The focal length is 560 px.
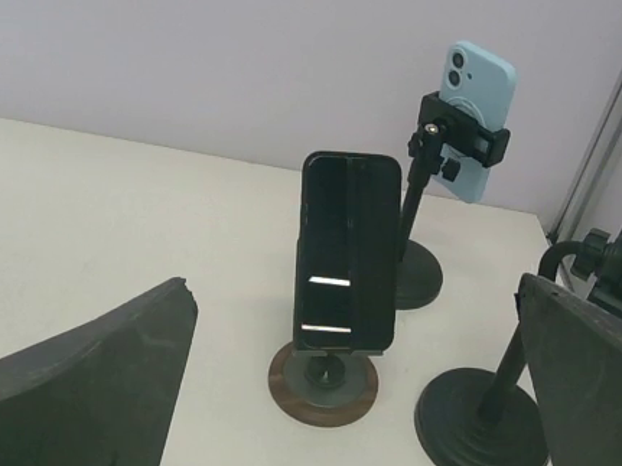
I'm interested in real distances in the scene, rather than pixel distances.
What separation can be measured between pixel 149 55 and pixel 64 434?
26.86 inches

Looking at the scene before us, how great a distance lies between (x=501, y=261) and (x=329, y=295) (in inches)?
12.46

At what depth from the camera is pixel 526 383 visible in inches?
19.56

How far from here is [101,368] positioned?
0.330 ft

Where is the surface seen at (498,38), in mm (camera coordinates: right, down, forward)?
(219, -227, 634)

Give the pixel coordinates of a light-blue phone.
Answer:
(478, 103)

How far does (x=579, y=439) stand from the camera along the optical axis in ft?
0.35

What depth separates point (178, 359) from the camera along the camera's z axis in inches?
5.54

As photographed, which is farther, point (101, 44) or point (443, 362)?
point (101, 44)

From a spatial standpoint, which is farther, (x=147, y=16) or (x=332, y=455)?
(x=147, y=16)

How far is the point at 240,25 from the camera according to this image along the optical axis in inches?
26.28

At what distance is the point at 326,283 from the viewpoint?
42.1cm

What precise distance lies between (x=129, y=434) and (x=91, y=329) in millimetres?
22

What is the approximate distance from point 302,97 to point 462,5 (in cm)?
22.1

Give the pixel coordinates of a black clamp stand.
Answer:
(420, 276)

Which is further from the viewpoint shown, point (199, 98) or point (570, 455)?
point (199, 98)

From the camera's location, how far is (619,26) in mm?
606

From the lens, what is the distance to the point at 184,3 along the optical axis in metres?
0.66

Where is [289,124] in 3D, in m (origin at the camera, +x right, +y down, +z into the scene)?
(-0.027, -0.140, 0.733)

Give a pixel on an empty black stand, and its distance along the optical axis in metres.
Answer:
(482,430), 0.431 metres

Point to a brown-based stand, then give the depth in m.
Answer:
[323, 381], 0.459 m

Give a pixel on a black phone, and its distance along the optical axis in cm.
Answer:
(348, 251), 42.2 cm
